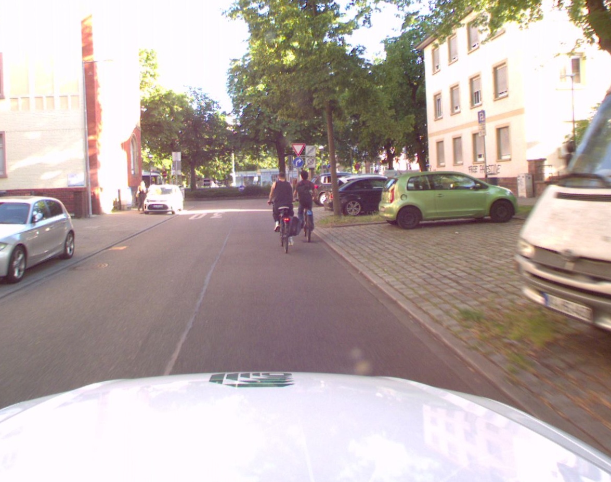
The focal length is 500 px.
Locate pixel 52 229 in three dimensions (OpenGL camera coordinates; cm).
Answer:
(-506, 21, -950)

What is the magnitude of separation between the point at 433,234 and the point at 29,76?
21.6 meters

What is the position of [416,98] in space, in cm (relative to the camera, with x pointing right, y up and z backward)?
(924, 1216, -4391)

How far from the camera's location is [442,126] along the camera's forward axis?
32793mm

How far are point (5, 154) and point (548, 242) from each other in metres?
26.0

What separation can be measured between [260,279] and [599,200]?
4.96 meters

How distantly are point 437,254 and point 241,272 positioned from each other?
3.52m

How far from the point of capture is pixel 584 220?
409 cm

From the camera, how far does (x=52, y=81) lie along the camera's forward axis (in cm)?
2332

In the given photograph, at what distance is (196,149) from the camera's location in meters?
45.0

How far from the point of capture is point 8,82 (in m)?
23.1

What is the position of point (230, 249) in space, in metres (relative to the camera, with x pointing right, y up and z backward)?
(-1.77, -0.16, -11.27)

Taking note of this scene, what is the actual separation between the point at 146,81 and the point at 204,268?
30162 mm

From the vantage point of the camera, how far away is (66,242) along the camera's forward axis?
1039 centimetres

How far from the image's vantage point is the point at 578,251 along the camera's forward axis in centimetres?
401

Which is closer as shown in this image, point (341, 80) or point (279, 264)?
point (279, 264)

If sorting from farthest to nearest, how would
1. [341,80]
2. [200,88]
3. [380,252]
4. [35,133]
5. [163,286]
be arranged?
1. [200,88]
2. [35,133]
3. [341,80]
4. [380,252]
5. [163,286]

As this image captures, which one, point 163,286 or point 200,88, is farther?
point 200,88

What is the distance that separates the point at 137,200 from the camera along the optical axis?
3160cm

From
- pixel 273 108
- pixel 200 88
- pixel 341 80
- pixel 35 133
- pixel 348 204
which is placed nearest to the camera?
pixel 341 80

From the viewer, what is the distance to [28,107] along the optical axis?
23.3 meters

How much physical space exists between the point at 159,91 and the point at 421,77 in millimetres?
19118

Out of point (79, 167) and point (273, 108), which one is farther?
point (79, 167)
